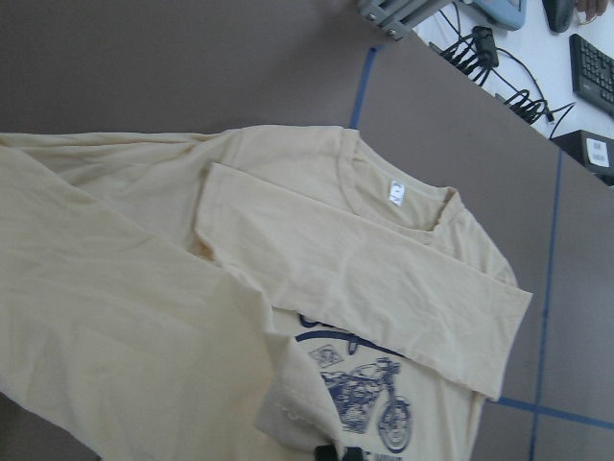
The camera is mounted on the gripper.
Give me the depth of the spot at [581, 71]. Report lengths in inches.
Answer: The depth of the spot at [581, 71] is 39.0 inches.
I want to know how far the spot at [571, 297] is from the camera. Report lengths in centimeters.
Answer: The estimated depth of the spot at [571, 297] from the camera is 68.8 centimeters.
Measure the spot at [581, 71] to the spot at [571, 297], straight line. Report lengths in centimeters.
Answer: In the real scene, the spot at [581, 71] and the spot at [571, 297] are separated by 58.7 centimeters, point to point.
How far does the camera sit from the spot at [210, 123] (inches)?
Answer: The spot at [210, 123] appears at a camera distance of 15.4 inches.
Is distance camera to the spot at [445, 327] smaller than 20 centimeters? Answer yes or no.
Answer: No
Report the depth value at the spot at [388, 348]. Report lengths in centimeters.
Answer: Looking through the camera, the spot at [388, 348] is about 46.5 centimeters away.
